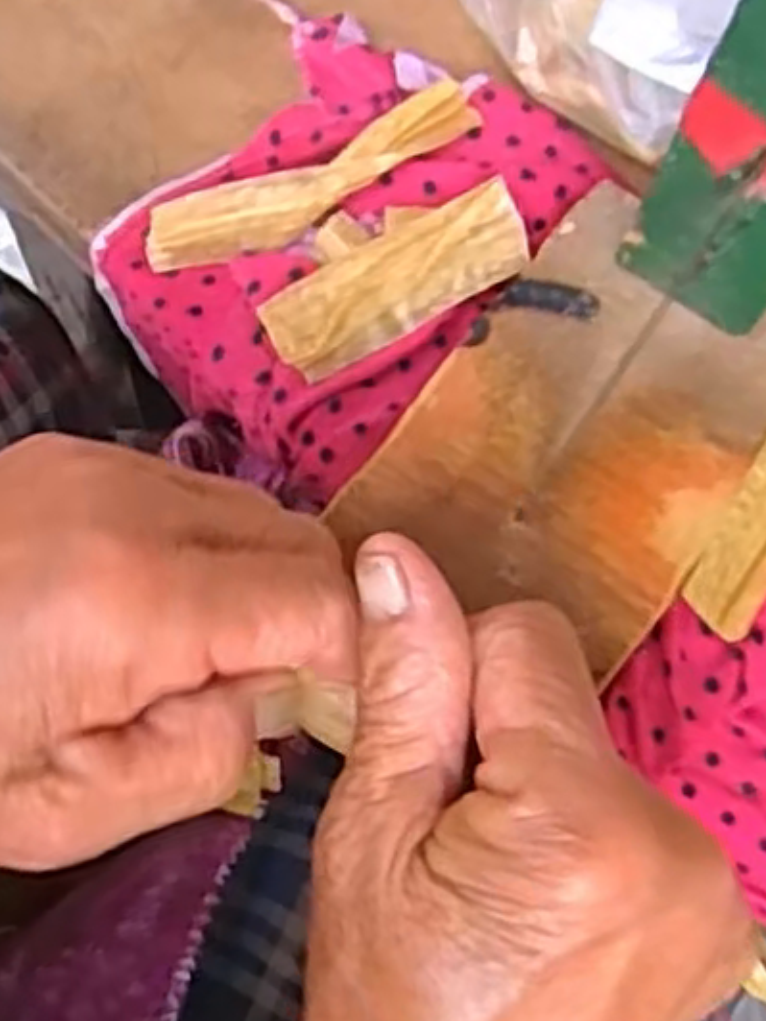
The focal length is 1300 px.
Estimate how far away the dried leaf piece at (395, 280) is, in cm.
33.4
